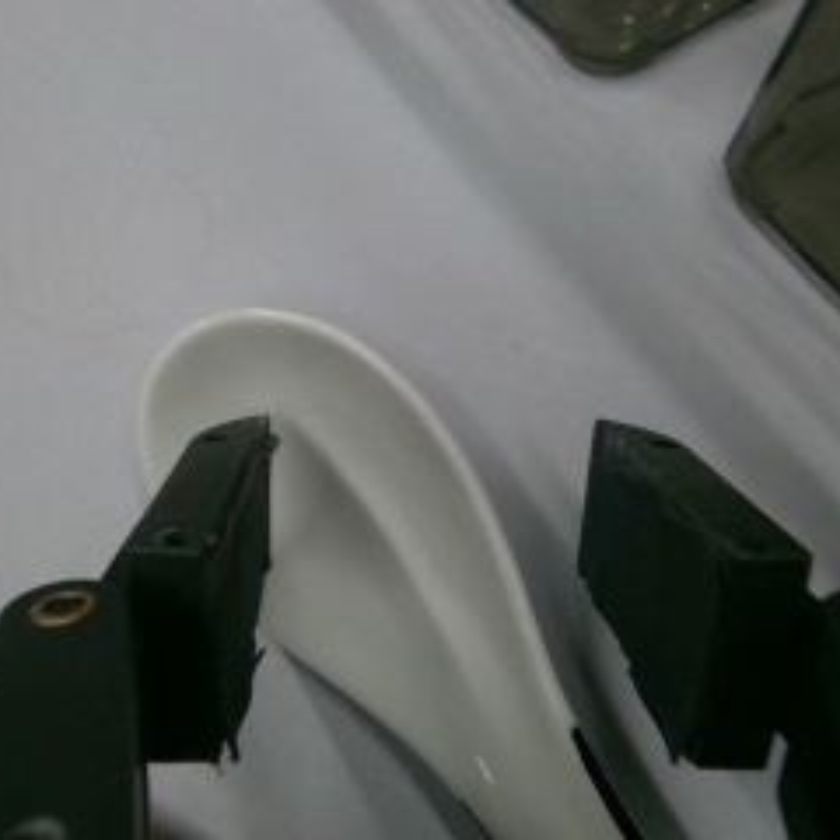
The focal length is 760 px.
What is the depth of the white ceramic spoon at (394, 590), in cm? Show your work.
True size ~ 3.0 cm
Endpoints: (303, 663), (492, 513)
Size in pixels = sqrt((492 - 303)**2 + (663 - 513)**2) = 241 px
Depth = focal length * true size / size in pixels = 760 * 3.0 / 241 = 9.5 cm
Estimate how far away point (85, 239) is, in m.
0.139
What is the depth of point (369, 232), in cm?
13.3
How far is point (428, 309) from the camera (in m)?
0.125
